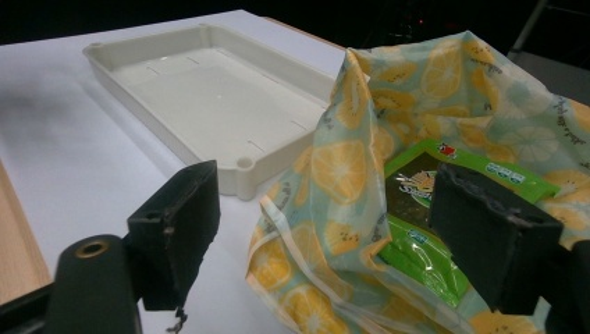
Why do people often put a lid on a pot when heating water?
A lid keeps the heat in, so the water boils faster.
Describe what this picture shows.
A robot gripper's dark fingers are in front of a white surface holding an empty off-white tray and an open lemon-print bag with a green packet inside.
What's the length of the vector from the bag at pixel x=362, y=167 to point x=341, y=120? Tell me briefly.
My estimate is 5.1 cm.
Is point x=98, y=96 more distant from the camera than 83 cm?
no
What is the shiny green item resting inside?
A lemon-patterned bag
